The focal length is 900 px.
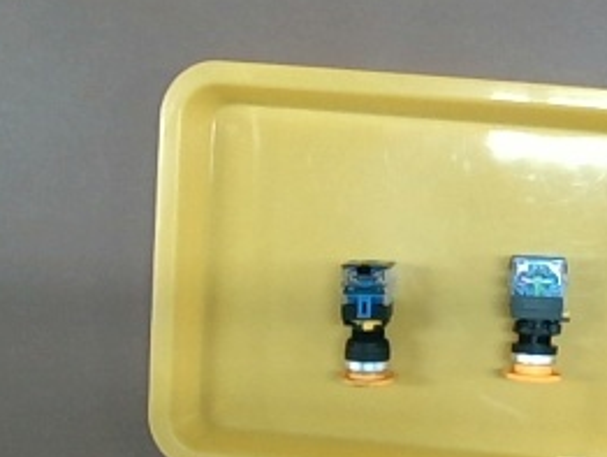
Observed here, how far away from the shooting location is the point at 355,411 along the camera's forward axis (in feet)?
1.95

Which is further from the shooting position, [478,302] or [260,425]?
[260,425]

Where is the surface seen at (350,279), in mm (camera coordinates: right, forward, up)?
(30, 557, -32)

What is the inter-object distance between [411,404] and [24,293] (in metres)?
0.27

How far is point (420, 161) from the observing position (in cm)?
57.8

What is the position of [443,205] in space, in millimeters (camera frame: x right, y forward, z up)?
(90, 574, 15)

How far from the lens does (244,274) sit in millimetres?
612

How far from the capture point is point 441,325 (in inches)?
22.75

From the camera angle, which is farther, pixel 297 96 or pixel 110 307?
pixel 110 307

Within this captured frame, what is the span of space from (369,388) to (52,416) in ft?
0.73

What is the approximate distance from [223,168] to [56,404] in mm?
201

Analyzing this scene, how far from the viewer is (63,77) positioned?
0.64 metres

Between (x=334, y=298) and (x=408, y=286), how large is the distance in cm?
5.0

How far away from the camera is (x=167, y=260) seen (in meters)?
0.60

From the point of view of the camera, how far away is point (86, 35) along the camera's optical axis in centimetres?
63.2

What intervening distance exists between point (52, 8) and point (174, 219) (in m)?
0.16

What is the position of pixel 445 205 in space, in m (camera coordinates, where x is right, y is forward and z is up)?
(0.092, 0.574, 0.015)

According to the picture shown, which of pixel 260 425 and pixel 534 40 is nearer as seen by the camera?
pixel 534 40

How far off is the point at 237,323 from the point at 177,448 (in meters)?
0.09

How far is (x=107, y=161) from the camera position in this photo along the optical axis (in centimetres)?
63.2

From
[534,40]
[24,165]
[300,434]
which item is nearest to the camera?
[534,40]

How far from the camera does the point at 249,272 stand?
2.006ft

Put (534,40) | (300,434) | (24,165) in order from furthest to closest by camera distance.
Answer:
(24,165) > (300,434) > (534,40)
